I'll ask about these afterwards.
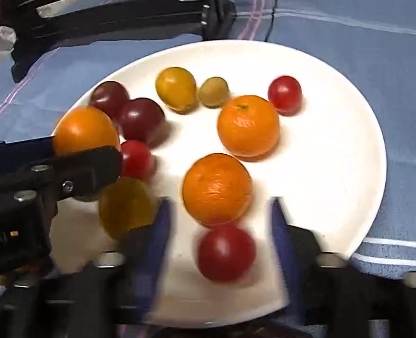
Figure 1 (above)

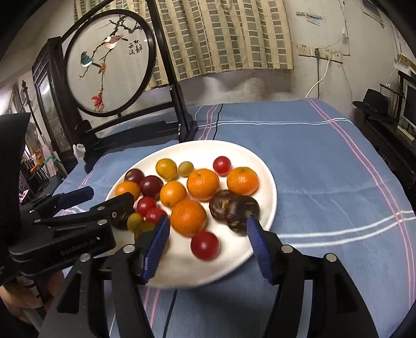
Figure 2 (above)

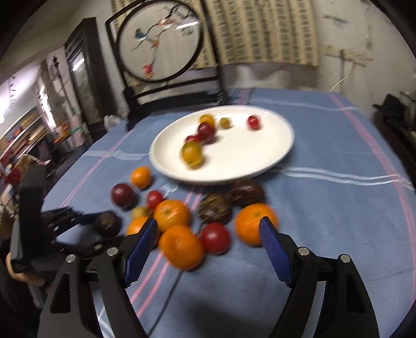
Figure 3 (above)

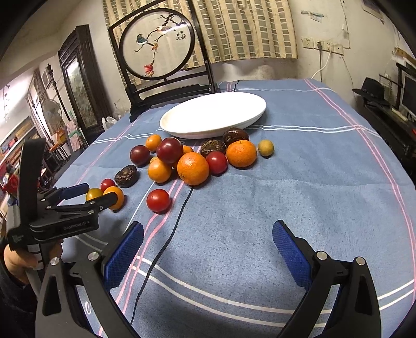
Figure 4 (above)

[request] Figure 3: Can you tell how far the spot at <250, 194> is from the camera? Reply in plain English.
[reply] It's about 0.167 metres away.
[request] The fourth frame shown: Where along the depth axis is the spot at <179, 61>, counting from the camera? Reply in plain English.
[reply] It's 0.452 metres away.
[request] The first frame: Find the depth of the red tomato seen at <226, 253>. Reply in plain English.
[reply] Around 0.143 metres.
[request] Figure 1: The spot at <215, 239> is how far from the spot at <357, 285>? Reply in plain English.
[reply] ~0.089 metres
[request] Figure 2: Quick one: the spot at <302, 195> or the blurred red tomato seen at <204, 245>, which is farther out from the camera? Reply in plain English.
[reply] The spot at <302, 195> is further away.
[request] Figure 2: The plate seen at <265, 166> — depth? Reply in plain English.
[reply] It's 0.214 metres away.
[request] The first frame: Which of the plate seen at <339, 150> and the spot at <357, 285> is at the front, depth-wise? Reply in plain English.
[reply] The spot at <357, 285> is closest.
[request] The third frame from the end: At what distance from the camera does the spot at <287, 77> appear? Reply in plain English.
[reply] 0.761 metres from the camera.
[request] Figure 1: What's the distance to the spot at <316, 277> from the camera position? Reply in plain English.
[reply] About 0.074 metres from the camera.
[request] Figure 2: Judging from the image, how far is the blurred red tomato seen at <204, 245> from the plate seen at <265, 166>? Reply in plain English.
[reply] Close to 0.134 metres.
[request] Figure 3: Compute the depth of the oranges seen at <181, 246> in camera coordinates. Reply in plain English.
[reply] 0.130 metres.
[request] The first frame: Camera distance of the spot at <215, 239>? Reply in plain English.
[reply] Maybe 0.147 metres.
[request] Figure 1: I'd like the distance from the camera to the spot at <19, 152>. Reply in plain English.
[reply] Somewhere near 0.133 metres.
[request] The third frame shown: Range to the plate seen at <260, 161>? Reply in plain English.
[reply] I'd estimate 0.242 metres.
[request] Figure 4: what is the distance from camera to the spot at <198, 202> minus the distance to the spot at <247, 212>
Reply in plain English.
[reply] The spot at <198, 202> is farther by 0.028 metres.
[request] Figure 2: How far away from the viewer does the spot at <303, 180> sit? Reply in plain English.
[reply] Its depth is about 0.219 metres.
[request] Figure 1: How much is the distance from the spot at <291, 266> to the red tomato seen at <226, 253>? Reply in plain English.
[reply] I get 0.063 metres.
